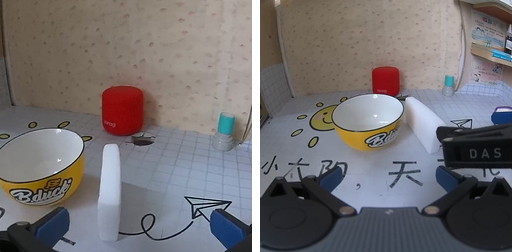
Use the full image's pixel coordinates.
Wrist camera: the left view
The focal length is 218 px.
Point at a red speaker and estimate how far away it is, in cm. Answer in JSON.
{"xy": [122, 110], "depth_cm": 37.7}
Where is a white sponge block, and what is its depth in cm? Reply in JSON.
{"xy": [110, 189], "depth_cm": 19.9}
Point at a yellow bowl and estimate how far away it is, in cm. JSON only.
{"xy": [39, 171], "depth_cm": 27.4}
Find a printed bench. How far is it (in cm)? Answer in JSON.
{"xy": [195, 166], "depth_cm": 33.0}
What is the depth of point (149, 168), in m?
0.327
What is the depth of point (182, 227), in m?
0.233
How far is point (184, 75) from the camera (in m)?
0.371
